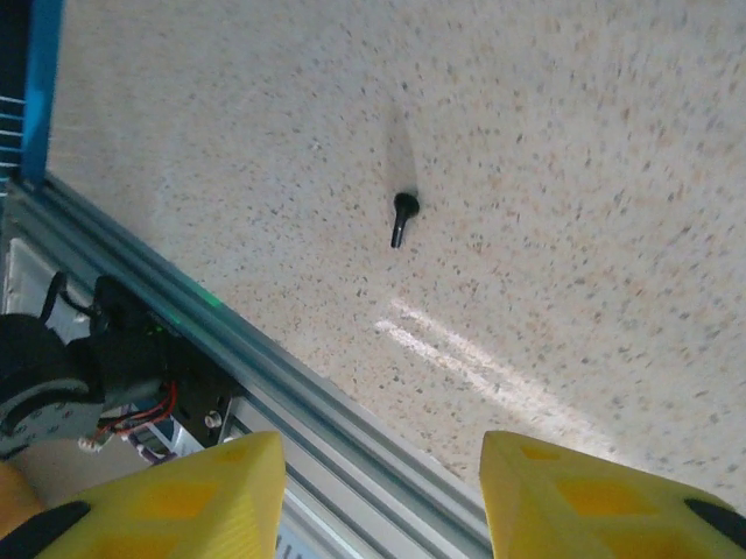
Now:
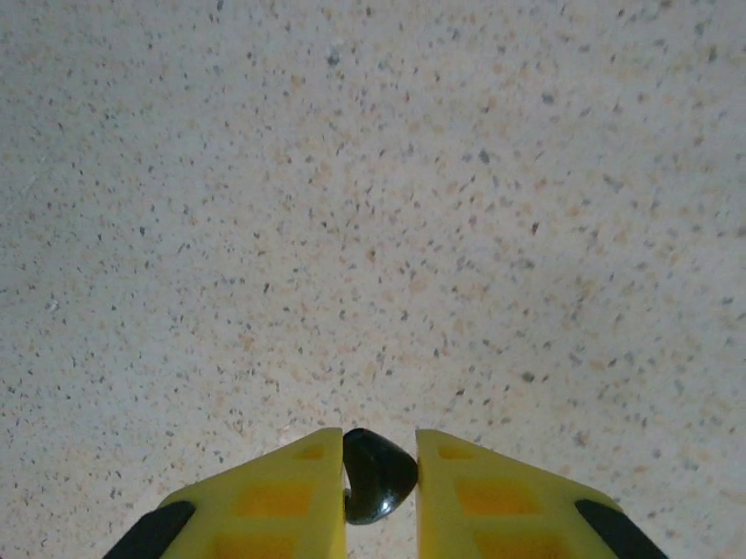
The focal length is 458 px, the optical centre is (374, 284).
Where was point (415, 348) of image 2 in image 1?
[652, 193]
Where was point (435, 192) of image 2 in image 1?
[701, 61]
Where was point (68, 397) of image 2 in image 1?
[324, 220]
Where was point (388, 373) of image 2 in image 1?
[623, 212]
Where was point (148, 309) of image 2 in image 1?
[405, 152]
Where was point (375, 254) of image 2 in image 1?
[629, 114]
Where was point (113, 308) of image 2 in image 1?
[372, 150]
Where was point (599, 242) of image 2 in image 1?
out of view
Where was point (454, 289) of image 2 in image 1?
[699, 146]
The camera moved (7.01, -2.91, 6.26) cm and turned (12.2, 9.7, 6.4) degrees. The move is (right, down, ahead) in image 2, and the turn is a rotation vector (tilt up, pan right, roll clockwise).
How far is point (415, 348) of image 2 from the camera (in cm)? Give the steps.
Match in image 1: (652, 193)
Lens distortion: small
Without the rotation = (652, 193) rotated by (-12.2, -9.7, -6.4) degrees = (545, 272)
Shift in x = 545 − 415 = 130 px
Pixels from centre = 545 − 374 = 171 px
Depth = (focal length × move right − pixels from centre × move ahead) / shift = (458 × 7.01 − 171 × 6.26) / 130 = (3210.58 − 1070.46) / 130 = 2140.12 / 130 = 16.5 cm
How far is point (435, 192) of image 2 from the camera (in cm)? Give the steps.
Match in image 1: (701, 61)
Lens distortion: small
Without the rotation = (701, 61) rotated by (-12.2, -9.7, -6.4) degrees = (560, 161)
Shift in x = 560 − 435 = 125 px
Pixels from centre = 560 − 374 = 186 px
Depth = (focal length × move right − pixels from centre × move ahead) / shift = (458 × 7.01 − 186 × 6.26) / 125 = (3210.58 − 1164.36) / 125 = 2046.22 / 125 = 16.4 cm
